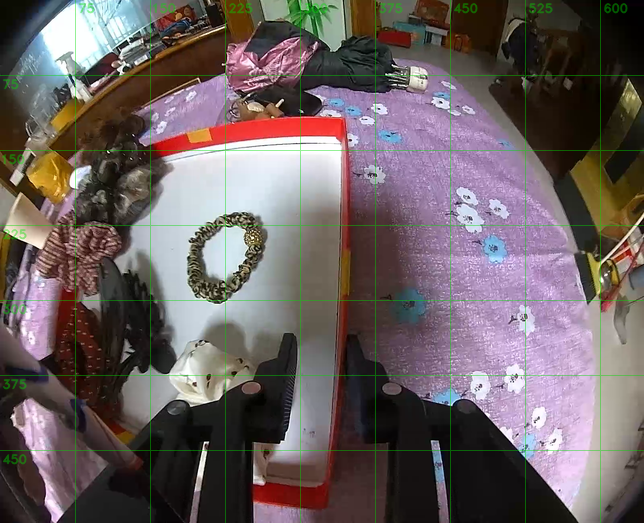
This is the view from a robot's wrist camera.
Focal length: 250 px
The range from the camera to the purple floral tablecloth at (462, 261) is 0.147 m.
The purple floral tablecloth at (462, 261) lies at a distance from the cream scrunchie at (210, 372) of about 0.165 m.
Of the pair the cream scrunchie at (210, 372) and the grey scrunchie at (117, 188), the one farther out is the grey scrunchie.
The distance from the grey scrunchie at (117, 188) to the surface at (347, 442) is 0.264 m.
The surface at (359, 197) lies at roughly 0.175 m from the camera.
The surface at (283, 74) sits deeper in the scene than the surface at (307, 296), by 0.058 m.
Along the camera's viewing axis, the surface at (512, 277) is 0.138 m out.
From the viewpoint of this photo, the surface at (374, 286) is 0.150 m away.
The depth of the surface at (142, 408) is 0.127 m.
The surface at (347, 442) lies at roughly 0.118 m from the camera.
